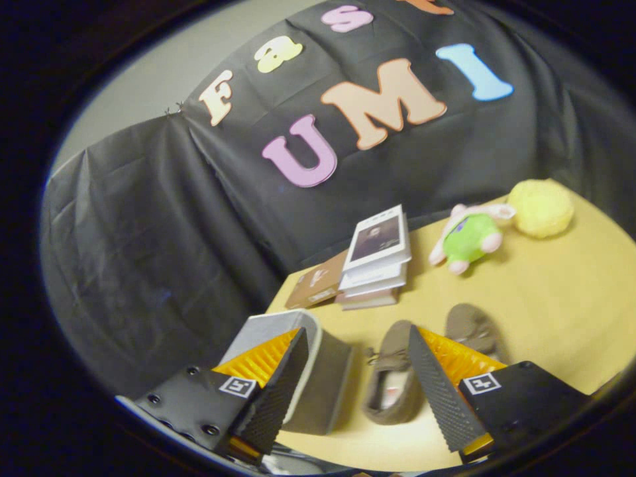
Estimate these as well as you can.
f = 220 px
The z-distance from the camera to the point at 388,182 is 78.1 centimeters.
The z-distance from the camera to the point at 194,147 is 93.6 centimeters.
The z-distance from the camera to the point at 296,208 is 102.1 centimeters.
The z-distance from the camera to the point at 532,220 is 29.3 centimeters.
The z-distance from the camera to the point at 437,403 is 6.0 centimeters.
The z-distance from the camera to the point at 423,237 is 66.5 centimeters.
